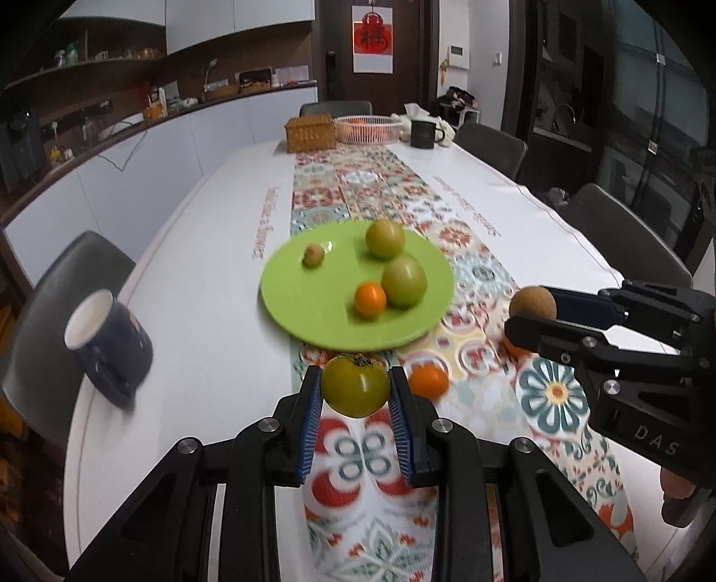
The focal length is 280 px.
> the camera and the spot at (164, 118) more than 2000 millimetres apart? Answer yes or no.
no
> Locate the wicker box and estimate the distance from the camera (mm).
(311, 132), 722 millimetres
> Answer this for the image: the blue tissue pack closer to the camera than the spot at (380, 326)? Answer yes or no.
This image doesn't seem to have a blue tissue pack in it.
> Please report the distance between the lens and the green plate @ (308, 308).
284 millimetres
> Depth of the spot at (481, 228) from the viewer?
415 millimetres
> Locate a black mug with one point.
(423, 133)
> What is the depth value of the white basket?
756 millimetres
